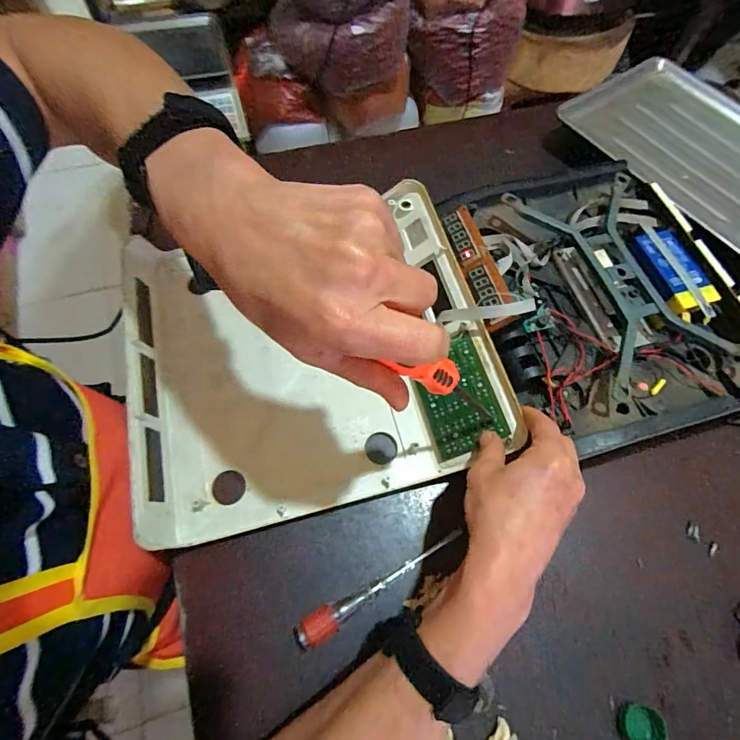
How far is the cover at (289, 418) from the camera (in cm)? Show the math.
Opposite edges: (131, 489), (520, 405)
Real size ≈ 40.6 cm
Size in the image = √((520 - 131)² + (489 - 405)²) = 398 px
Focal length ≈ 430 px
Distance from the camera = focal length × real size / size in the image = 430 × 40.6 / 398 = 43.9 cm
